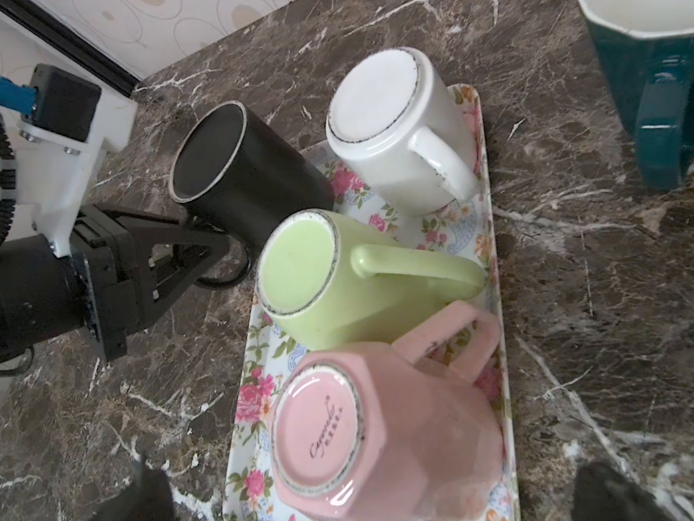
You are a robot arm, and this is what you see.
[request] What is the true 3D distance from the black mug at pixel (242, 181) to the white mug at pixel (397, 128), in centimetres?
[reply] Somewhere around 11.5 centimetres.
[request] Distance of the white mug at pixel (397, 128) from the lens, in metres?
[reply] About 0.268 metres from the camera.
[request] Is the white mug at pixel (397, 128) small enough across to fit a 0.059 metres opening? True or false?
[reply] false
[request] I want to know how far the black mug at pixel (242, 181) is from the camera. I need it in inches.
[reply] Depth: 12.1 inches.
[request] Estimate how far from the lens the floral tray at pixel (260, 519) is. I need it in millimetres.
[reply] That's 312 millimetres.
